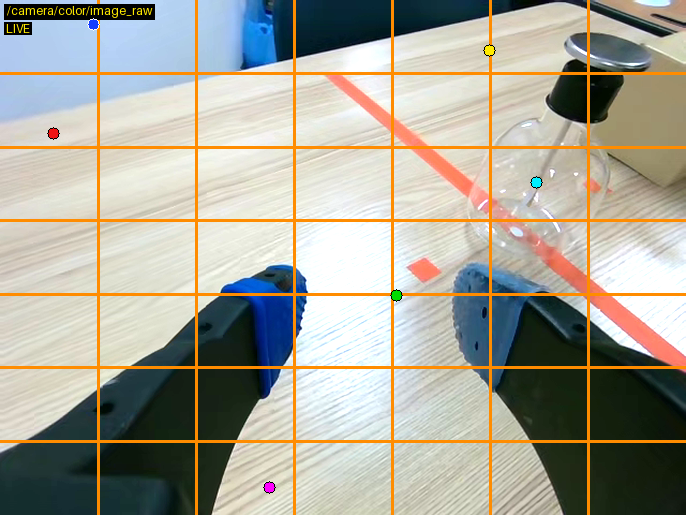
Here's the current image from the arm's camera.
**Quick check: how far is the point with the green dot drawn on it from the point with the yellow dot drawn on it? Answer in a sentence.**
My estimate is 47.9 cm.

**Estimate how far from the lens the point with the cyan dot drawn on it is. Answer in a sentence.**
The point with the cyan dot drawn on it sits about 29.3 cm away.

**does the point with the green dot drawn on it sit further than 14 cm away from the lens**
Yes.

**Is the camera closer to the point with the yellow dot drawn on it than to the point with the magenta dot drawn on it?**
No.

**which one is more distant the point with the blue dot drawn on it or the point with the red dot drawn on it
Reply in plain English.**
Looks like the point with the blue dot drawn on it.

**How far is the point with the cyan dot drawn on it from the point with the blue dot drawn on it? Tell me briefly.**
Best guess: 107.6 cm.

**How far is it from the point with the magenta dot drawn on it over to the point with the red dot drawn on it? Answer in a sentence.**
It's about 43.0 cm.

